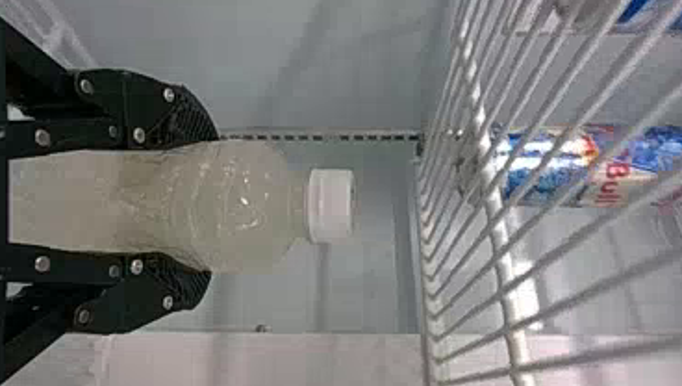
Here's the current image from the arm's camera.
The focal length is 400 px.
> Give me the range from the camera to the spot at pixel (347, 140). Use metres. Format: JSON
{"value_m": 0.417}
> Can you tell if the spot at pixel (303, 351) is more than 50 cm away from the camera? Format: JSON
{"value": false}
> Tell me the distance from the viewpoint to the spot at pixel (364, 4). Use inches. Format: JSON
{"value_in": 10.9}
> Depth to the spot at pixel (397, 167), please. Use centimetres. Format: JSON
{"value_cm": 43.4}
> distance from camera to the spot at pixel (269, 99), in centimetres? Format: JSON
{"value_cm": 36.7}
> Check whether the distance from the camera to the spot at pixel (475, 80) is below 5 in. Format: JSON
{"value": false}
